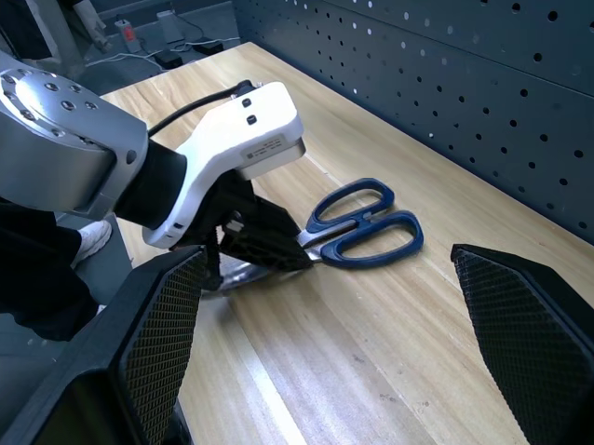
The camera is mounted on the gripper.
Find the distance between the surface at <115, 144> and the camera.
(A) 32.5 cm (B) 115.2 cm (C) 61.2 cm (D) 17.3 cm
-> (D) 17.3 cm
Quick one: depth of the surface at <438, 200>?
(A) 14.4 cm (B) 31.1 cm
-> (B) 31.1 cm
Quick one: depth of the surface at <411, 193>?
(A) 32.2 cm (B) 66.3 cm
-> (A) 32.2 cm
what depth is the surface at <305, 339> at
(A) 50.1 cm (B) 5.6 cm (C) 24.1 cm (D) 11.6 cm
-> (C) 24.1 cm
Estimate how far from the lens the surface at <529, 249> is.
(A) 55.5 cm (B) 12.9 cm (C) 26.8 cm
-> (C) 26.8 cm
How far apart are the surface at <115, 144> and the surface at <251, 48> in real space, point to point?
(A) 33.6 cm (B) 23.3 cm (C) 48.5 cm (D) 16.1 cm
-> (C) 48.5 cm
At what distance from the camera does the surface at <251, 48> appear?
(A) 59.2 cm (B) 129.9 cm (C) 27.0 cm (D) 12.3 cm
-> (A) 59.2 cm
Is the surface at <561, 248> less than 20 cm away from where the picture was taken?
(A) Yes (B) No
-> (B) No
